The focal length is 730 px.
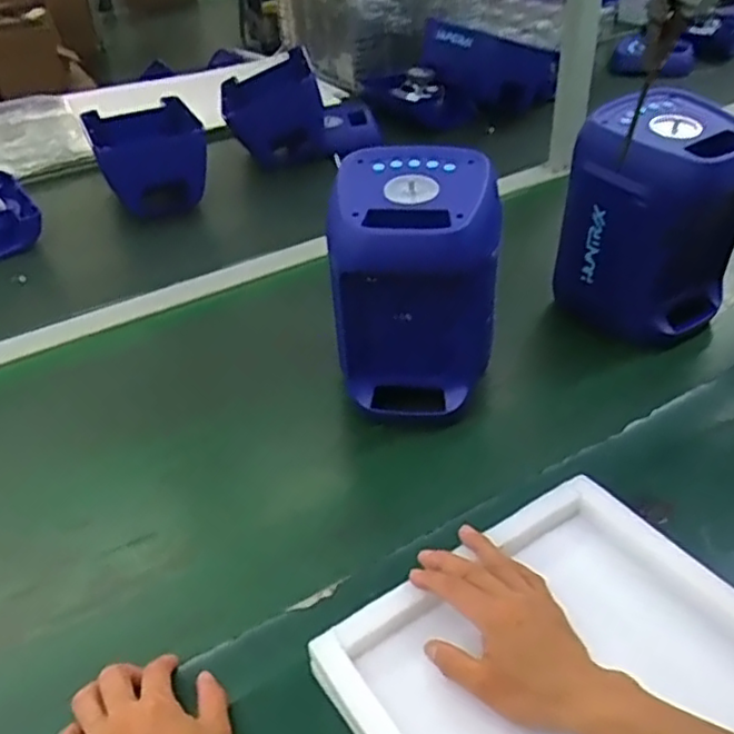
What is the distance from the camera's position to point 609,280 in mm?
1010

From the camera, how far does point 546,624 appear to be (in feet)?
1.683

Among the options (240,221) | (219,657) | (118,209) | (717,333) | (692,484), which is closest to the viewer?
(219,657)

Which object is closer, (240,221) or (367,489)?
(367,489)

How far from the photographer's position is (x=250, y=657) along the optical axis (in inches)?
22.90

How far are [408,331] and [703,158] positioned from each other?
13.48 inches

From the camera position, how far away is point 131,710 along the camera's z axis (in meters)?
0.500

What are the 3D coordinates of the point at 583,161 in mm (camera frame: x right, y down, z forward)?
(247, -234, 837)

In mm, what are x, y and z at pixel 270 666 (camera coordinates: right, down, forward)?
(-75, 234, 572)

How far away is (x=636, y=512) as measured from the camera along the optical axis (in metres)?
0.635

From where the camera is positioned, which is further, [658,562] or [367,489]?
[367,489]

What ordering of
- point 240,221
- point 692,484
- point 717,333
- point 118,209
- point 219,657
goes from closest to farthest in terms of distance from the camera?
point 219,657, point 692,484, point 717,333, point 118,209, point 240,221

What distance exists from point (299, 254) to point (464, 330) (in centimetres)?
27.1

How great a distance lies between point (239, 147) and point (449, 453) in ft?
2.892

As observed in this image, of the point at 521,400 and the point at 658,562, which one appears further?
the point at 521,400

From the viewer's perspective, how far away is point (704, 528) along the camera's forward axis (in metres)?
0.683

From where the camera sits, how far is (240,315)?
0.877 metres

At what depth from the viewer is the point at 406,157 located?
30.73 inches

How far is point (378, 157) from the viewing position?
767mm

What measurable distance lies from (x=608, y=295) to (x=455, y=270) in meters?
0.418

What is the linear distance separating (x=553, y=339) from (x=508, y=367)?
0.064 m

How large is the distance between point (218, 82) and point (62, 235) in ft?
1.572

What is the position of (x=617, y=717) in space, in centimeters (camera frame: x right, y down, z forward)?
(15.8, 22.1, 46.2)
